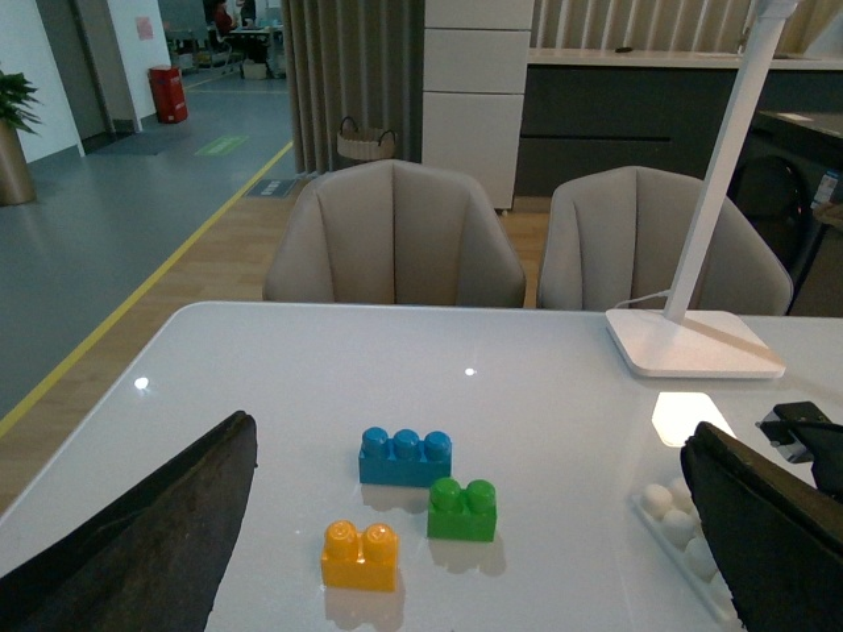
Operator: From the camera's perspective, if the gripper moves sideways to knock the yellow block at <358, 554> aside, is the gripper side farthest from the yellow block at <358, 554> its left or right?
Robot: right
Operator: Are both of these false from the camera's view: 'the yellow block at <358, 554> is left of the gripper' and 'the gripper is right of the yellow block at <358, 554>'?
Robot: no
